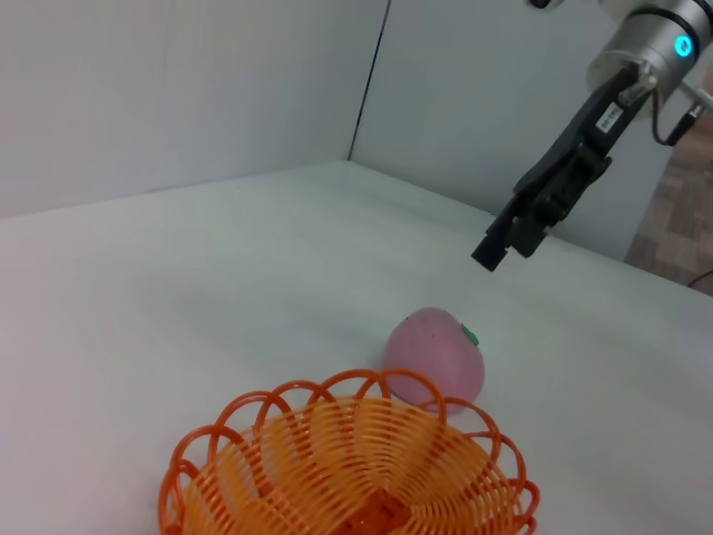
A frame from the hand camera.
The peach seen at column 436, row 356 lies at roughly 38.3 centimeters from the camera.
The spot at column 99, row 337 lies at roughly 38.4 centimeters from the camera.
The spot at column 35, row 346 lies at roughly 36.1 centimeters from the camera.
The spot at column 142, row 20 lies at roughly 53.4 centimeters from the camera.
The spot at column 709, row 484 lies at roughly 40.1 centimeters from the camera.
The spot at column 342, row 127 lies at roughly 88.9 centimeters from the camera.
